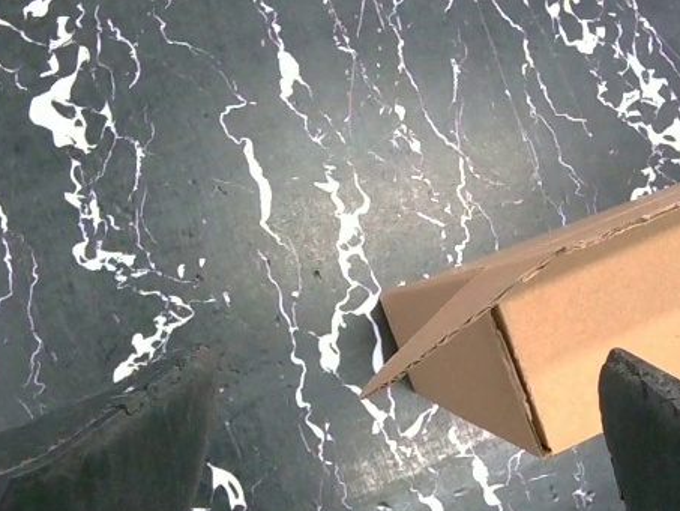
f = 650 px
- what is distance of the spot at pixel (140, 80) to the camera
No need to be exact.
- 38 centimeters
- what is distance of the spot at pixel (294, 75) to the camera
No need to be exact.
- 38 centimeters
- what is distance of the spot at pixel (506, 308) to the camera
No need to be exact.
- 19 centimeters
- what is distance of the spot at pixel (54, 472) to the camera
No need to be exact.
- 9 centimeters
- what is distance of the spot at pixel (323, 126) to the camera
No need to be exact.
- 38 centimeters
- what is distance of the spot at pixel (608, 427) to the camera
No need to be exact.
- 13 centimeters
